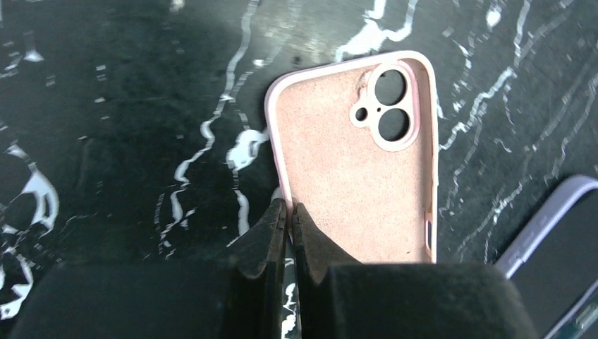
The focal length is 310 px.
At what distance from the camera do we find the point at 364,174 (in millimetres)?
154

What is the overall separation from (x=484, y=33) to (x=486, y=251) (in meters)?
0.130

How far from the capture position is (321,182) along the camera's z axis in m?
0.151

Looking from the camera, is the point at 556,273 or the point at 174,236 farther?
the point at 556,273

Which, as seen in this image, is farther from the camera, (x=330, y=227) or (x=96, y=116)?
(x=330, y=227)

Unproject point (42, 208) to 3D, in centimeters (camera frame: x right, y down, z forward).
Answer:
(-10.9, 1.6, 13.0)

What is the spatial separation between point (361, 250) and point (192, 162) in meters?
0.101

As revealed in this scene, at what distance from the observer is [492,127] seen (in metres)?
0.161

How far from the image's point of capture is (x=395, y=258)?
17.7cm

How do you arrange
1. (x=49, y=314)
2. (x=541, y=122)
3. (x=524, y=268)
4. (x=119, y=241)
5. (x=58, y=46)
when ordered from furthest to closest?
(x=524, y=268)
(x=541, y=122)
(x=119, y=241)
(x=58, y=46)
(x=49, y=314)

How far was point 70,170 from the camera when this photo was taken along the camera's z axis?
0.417 feet

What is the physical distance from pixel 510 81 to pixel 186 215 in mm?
176

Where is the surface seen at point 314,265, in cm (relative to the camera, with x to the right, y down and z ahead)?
(0.5, 2.2, 7.4)

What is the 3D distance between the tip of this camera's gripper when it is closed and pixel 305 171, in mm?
20

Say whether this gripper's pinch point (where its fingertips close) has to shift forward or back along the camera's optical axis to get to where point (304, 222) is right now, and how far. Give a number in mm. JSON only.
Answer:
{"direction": "back", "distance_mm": 35}

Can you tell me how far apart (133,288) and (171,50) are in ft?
0.363

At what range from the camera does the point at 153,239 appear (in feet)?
0.476

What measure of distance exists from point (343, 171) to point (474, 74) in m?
0.080

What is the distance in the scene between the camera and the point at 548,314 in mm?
211

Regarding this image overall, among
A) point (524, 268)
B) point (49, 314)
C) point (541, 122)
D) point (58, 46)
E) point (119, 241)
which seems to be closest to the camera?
point (49, 314)

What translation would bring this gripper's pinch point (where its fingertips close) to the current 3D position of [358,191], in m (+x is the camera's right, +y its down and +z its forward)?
(0.036, -0.008, 0.007)

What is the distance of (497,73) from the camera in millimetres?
151

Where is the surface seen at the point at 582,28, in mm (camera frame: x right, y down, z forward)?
(145, -72, 152)

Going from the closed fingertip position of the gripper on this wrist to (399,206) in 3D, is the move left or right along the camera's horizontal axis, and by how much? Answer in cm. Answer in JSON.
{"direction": "right", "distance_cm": 6.0}

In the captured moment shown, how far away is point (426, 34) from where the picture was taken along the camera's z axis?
137 mm

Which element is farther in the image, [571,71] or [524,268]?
[524,268]

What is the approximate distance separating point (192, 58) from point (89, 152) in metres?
0.058
